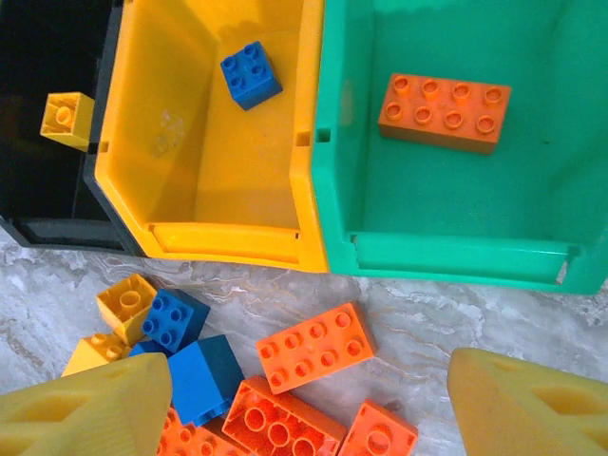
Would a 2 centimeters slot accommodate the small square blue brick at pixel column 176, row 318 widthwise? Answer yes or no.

no

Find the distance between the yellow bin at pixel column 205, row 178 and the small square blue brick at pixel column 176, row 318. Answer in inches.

about 3.9 inches

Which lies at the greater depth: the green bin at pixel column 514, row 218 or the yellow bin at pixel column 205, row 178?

the yellow bin

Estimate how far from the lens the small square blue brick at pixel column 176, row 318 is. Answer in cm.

about 23.6 centimeters

